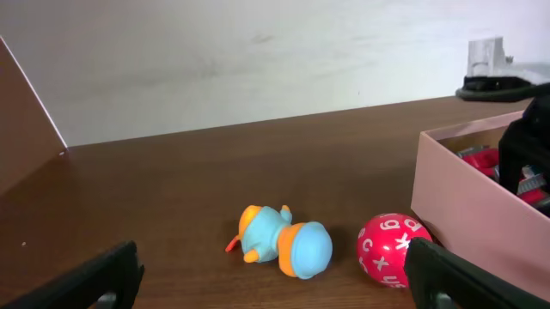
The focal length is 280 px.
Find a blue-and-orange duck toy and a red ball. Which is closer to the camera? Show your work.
Blue-and-orange duck toy: at (271, 239), depth: about 28.1 cm
Red ball: at (388, 232), depth: about 23.8 cm
Depths: 23.8 < 28.1
Closer: red ball
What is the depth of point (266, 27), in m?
0.537
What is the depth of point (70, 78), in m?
0.591
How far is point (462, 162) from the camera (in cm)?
22.6
